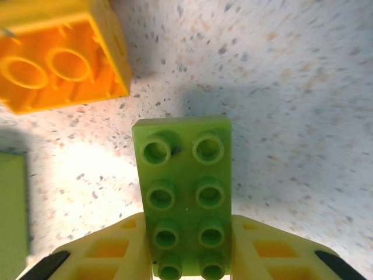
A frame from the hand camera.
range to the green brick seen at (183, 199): 8 centimetres.
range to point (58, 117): 11 centimetres.
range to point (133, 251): 6 centimetres.
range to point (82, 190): 11 centimetres.
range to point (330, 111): 10 centimetres.
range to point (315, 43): 9 centimetres.
